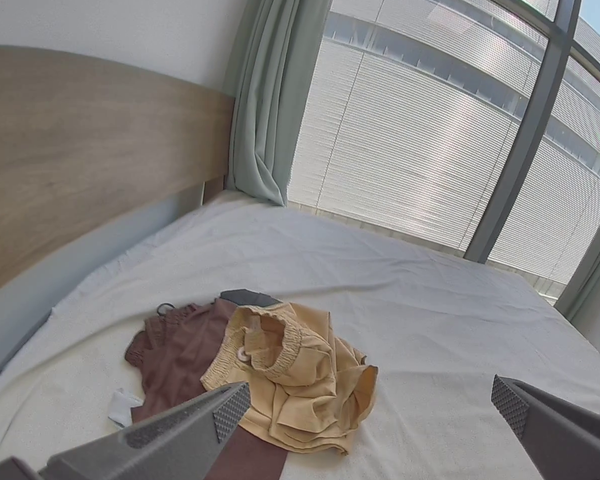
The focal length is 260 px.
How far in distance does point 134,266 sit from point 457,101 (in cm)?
163.9

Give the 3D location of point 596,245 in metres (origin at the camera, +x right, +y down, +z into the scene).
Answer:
(2.100, 0.003, 1.099)

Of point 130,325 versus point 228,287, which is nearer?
point 130,325

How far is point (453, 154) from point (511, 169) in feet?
1.315

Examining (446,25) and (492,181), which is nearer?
(446,25)

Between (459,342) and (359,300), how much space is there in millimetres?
330

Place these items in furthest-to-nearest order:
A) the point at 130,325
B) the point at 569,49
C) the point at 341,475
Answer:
1. the point at 569,49
2. the point at 130,325
3. the point at 341,475

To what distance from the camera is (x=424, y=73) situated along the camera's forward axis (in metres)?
1.164

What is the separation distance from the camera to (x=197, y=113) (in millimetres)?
956

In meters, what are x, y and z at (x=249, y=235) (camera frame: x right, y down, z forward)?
(-0.186, -0.017, 0.981)

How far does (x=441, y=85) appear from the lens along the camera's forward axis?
3.847 feet

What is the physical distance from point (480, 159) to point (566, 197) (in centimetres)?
73.1

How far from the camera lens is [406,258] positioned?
3.767 feet

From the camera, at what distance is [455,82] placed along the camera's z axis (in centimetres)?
115.5

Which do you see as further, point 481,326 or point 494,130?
point 494,130

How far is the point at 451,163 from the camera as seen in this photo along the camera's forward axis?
1318mm

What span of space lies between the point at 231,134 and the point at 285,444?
1283 mm

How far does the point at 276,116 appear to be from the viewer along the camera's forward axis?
1209mm

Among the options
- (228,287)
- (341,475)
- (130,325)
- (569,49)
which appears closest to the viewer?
(341,475)

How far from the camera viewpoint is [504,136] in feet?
3.974

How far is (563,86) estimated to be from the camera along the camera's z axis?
0.953 metres

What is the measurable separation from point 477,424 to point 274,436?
0.420 m

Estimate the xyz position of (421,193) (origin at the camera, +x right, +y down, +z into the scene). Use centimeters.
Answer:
(69.5, -28.2, 139.6)
